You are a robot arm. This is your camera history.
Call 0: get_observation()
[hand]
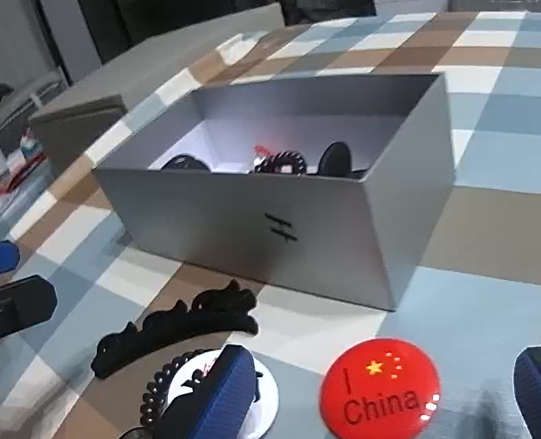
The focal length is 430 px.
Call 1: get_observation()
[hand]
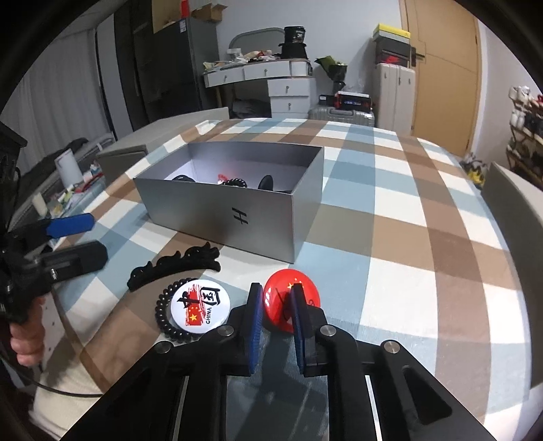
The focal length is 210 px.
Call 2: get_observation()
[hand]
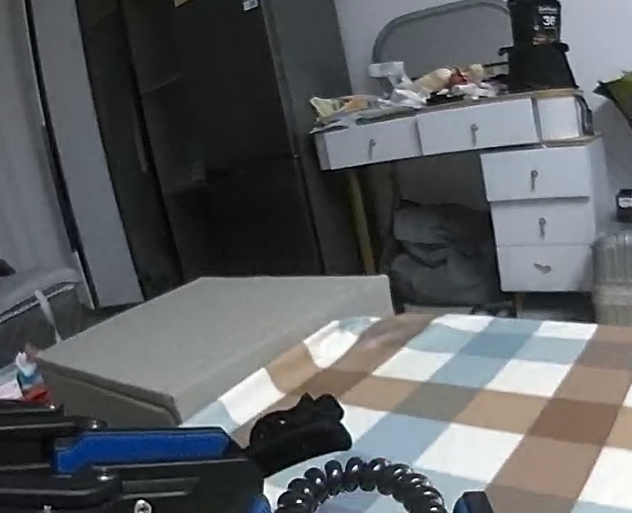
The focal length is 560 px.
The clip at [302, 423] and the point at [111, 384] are nineteen inches apart.
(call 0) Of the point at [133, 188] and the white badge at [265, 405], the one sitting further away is the point at [133, 188].
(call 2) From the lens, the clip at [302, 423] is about seven inches away.
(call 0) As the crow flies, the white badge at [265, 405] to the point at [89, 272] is seven inches.
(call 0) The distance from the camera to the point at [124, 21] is ninety-four inches.
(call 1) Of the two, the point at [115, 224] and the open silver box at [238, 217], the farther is the point at [115, 224].
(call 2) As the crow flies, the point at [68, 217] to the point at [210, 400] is one hundred eighteen inches.
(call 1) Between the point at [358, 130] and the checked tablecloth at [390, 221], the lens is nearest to the checked tablecloth at [390, 221].
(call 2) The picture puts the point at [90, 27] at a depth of one hundred six inches.
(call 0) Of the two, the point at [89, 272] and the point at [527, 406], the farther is the point at [89, 272].
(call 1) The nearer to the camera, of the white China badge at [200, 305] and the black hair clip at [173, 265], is the white China badge.
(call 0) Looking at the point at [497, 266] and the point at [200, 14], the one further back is the point at [200, 14].
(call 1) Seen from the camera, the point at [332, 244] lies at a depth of seven inches.
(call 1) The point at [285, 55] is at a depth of forty-eight inches.
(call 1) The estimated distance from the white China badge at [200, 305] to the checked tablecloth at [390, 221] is eight inches.
